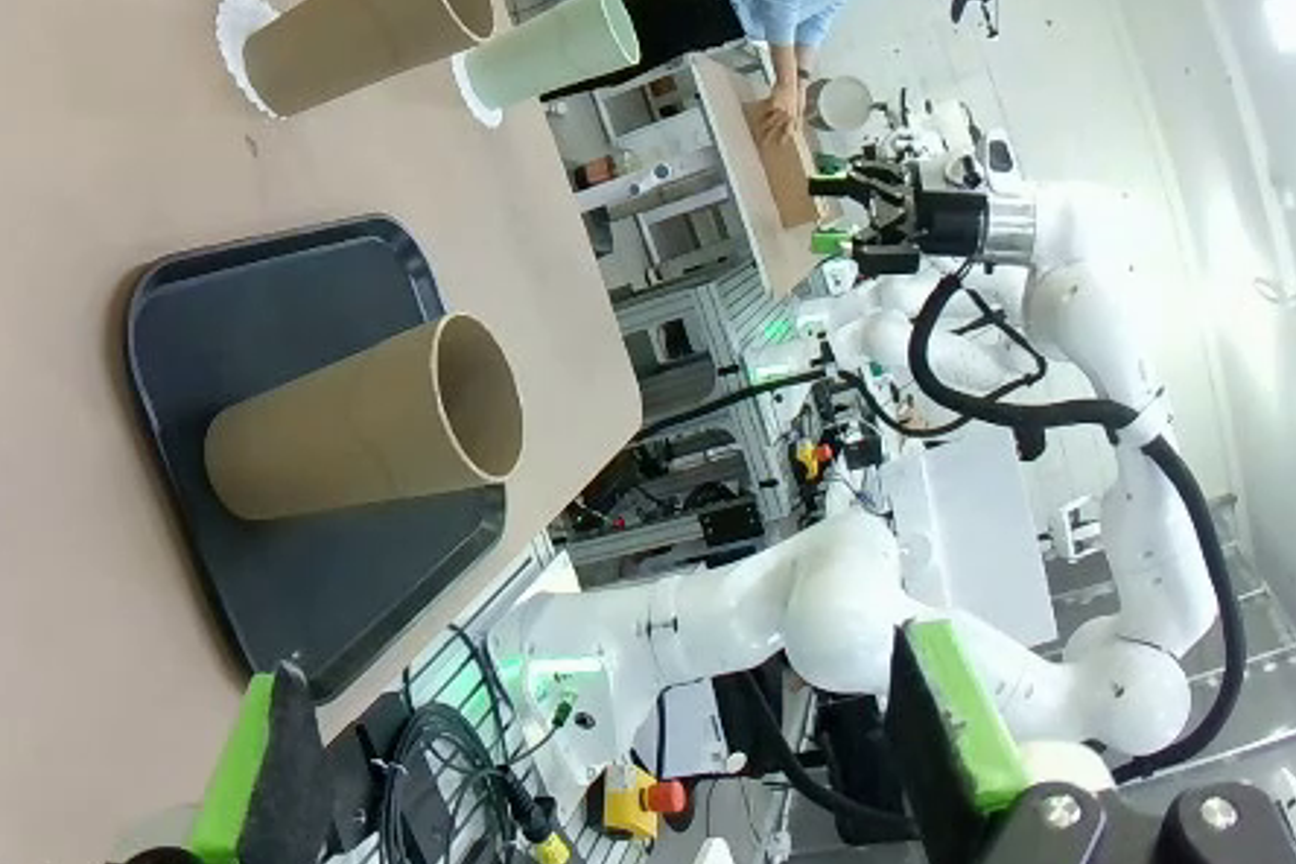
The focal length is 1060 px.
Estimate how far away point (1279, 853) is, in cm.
7.6
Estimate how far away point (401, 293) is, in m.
0.79
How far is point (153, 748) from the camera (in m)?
0.47
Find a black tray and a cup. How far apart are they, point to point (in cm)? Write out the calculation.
Black tray: pixel (234, 316), depth ≈ 61.2 cm
Cup: pixel (404, 418), depth ≈ 48.9 cm
Offset in the image plane ≈ 12.8 cm
Depth offset = 61.2 - 48.9 = 12.3 cm
Straight-line distance = √(offset in the image plane² + depth offset²) = √(12.8² + 12.3²) = 17.8 cm
